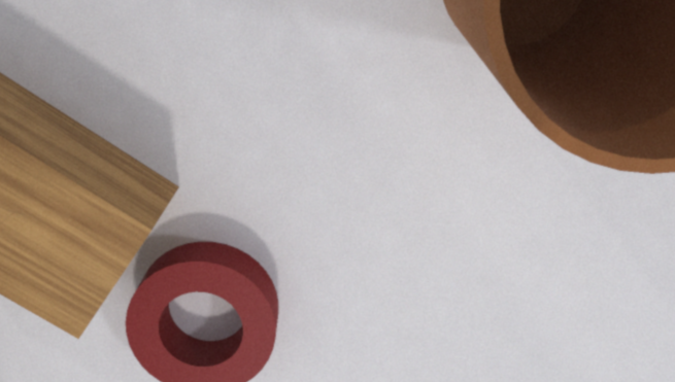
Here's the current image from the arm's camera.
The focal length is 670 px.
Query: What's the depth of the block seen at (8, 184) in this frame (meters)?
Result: 0.204m
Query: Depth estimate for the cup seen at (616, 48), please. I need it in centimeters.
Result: 19.7cm
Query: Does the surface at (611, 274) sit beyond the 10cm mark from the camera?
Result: yes
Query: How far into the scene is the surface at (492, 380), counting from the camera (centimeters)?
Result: 28.2cm
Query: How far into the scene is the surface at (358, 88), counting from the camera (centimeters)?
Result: 24.2cm
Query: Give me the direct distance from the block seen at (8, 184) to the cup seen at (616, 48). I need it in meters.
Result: 0.187m
